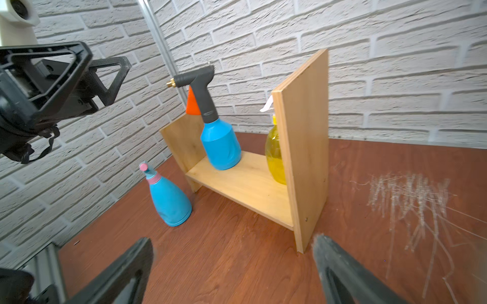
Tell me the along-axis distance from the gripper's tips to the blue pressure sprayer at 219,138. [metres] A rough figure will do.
0.34 metres
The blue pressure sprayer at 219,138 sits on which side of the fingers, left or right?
Left
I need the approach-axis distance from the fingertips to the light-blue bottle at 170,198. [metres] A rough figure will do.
0.28 metres
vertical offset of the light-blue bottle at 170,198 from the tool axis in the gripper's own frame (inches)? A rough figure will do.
9 inches down
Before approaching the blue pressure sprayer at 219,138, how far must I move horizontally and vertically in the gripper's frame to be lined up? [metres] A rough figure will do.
0.04 metres to the left / 0.08 metres down
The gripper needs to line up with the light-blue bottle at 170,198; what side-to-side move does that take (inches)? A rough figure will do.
7 inches to the left
